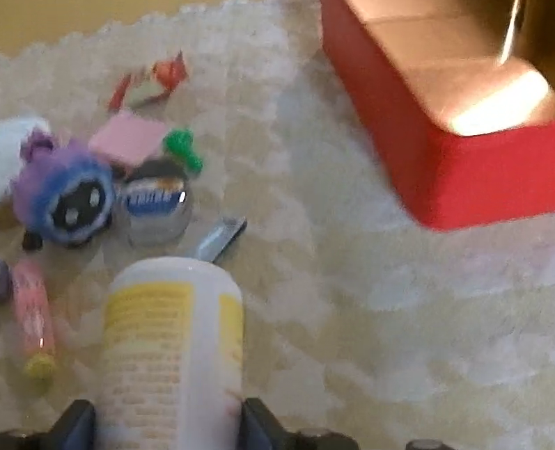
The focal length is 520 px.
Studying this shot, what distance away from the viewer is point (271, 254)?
0.814 ft

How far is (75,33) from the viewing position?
15.60 inches

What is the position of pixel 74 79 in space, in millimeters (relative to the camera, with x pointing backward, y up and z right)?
(-353, 112, -145)

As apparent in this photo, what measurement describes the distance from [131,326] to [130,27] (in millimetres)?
335

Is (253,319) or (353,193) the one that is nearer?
(253,319)

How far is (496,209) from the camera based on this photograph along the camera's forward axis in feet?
0.80

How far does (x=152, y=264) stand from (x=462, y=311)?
0.15 m

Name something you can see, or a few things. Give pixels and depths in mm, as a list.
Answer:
- open red box (494,94): 319 mm
- yellow-and-white plastic bottle (174,393): 117 mm

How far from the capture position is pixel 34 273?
0.762 feet

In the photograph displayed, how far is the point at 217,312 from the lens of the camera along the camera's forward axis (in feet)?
0.44

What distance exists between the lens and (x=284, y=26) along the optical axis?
0.37 metres

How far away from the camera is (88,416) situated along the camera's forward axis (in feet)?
0.36

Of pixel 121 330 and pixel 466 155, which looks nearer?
pixel 121 330

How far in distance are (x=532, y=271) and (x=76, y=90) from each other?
1.022 ft

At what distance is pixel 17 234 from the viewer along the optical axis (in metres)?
0.27

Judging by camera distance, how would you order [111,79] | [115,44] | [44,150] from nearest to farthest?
[44,150], [111,79], [115,44]

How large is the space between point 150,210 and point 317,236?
0.08 meters

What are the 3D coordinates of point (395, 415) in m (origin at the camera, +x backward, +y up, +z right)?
(-0.197, -0.075, 0.050)
